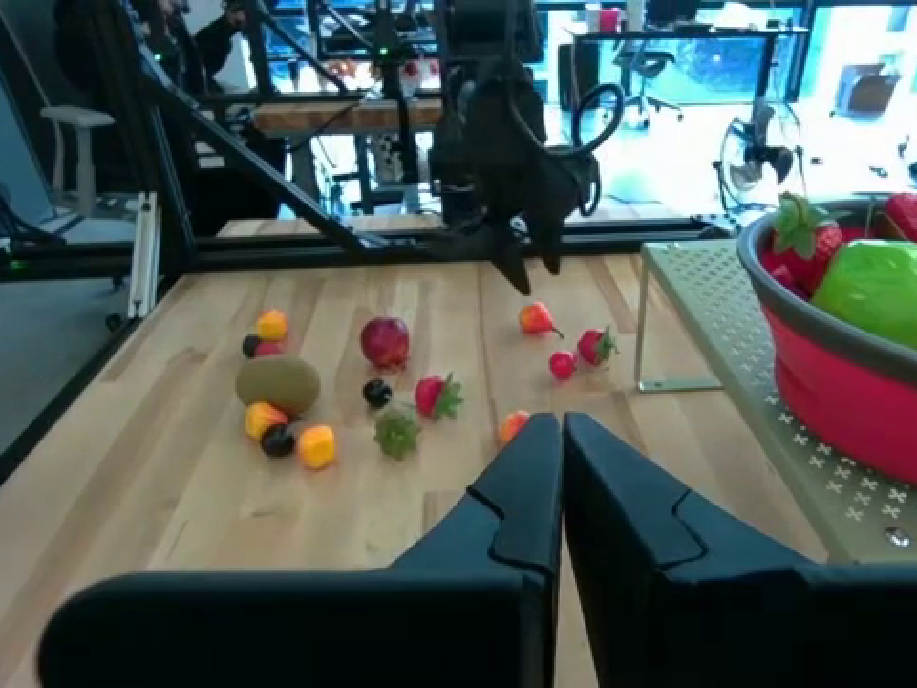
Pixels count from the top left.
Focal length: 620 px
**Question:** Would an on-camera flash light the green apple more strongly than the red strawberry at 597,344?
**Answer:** Yes.

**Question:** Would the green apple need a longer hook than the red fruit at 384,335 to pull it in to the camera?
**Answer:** No.

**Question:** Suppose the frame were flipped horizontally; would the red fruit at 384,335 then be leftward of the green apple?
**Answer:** No.

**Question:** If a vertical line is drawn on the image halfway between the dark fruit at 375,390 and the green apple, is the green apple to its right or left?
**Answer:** Right.

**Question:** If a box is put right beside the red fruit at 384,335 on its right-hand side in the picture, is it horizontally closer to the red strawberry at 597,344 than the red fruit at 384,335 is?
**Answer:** Yes.

